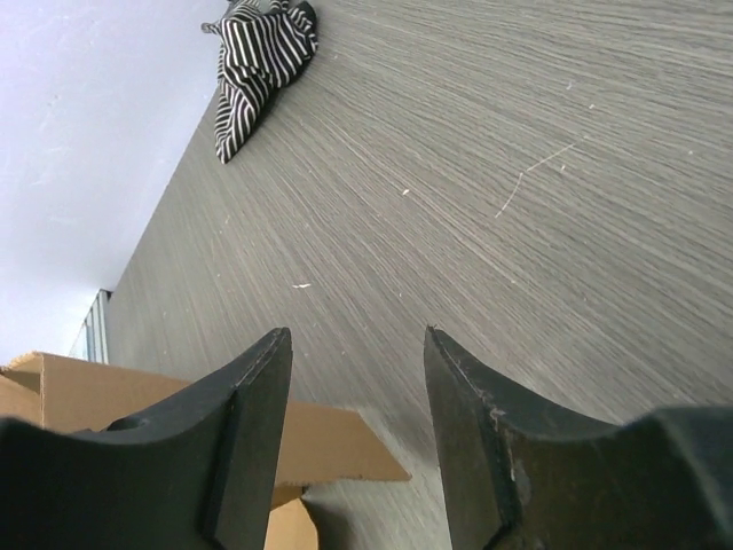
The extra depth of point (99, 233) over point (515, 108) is 49.1 cm.
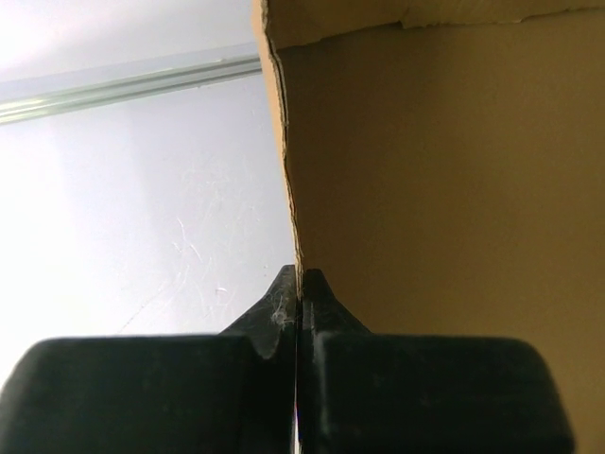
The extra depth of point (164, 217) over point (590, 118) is 48.7 cm.
